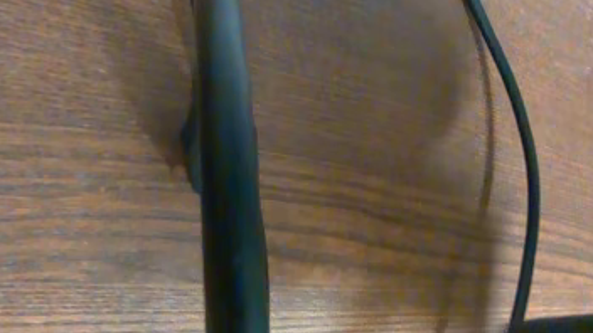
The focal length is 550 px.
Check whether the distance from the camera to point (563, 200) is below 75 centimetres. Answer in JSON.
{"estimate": true}
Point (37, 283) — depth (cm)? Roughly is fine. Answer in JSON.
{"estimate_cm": 14}
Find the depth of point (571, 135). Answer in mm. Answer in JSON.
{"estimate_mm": 343}
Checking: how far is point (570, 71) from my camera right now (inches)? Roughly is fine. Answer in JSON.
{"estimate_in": 14}
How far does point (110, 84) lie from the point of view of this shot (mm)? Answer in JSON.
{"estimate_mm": 155}
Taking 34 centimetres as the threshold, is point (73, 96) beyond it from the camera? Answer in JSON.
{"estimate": false}
